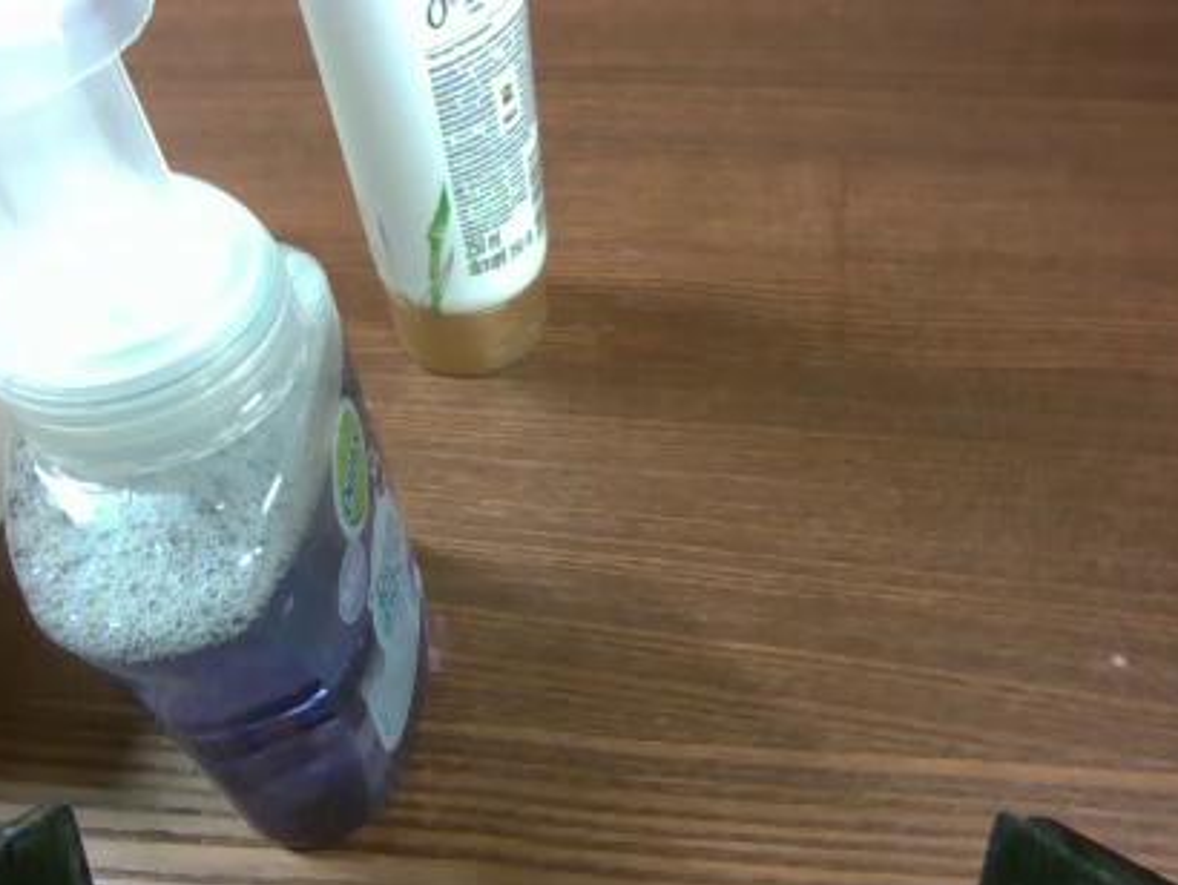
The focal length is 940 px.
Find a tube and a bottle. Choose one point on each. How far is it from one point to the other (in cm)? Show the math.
Tube: pixel (432, 173), depth ≈ 22.4 cm
Bottle: pixel (225, 518), depth ≈ 12.8 cm
Difference across the image ≈ 8.4 cm
Depth difference = 22.4 − 12.8 = 9.6 cm
Total distance = √(difference across the image² + depth difference²) = √(8.4² + 9.6²) = 12.8 cm
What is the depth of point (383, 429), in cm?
26.9
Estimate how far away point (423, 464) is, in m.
0.261
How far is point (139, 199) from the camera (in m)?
0.112
